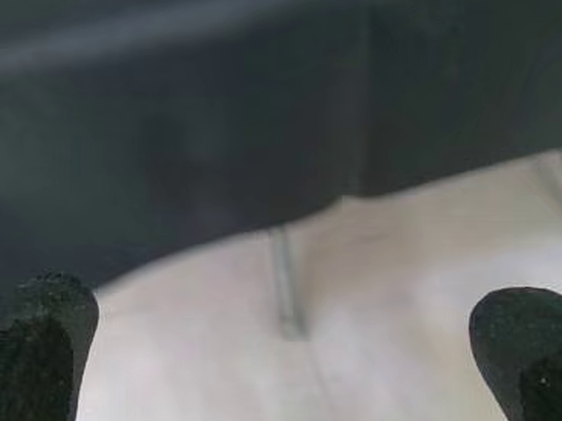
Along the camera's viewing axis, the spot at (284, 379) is 80.7 cm out.
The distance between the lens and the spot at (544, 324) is 8.5 cm.
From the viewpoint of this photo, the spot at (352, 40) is 19.0 cm away.
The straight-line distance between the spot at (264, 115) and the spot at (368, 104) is 3.6 cm.
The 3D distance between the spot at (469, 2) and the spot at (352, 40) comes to 3.7 cm.
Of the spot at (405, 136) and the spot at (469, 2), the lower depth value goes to the spot at (469, 2).
